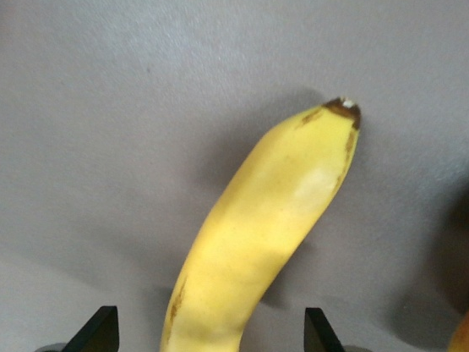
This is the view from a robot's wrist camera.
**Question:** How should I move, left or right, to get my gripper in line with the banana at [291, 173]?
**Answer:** right

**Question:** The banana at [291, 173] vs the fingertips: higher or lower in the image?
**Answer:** higher

